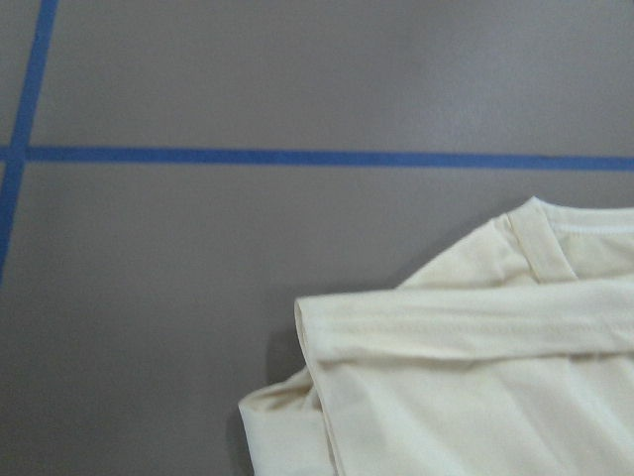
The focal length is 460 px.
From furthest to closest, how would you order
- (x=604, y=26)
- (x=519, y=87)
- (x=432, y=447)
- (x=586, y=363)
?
(x=604, y=26) → (x=519, y=87) → (x=586, y=363) → (x=432, y=447)

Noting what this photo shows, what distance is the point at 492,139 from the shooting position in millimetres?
278

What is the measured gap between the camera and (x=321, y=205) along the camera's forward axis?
0.25 meters

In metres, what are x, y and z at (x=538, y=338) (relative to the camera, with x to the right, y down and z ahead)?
(0.109, 0.048, 0.228)

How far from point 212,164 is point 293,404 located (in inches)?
5.27

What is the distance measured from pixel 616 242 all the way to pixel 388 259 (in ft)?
0.43

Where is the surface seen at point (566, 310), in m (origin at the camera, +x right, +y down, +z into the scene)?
(0.126, 0.036, 0.234)

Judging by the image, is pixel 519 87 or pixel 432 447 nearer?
pixel 432 447

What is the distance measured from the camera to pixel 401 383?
217mm

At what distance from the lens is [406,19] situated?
0.30m

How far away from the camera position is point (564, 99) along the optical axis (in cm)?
29.2

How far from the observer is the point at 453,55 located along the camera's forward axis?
0.966ft

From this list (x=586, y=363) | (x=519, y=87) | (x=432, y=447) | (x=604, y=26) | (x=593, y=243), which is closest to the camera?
(x=432, y=447)

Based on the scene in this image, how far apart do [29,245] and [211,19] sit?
16.9cm

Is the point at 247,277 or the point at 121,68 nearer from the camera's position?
the point at 247,277

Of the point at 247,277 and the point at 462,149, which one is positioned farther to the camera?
the point at 462,149

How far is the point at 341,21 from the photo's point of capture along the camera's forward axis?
0.961 feet

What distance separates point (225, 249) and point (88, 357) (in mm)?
83

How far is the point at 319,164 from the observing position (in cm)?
26.2

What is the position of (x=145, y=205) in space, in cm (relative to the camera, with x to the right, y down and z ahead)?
(-9.1, -1.9, 24.4)

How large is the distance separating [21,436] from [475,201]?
257 mm

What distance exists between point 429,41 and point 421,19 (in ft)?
0.06

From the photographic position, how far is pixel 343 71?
28.2 centimetres
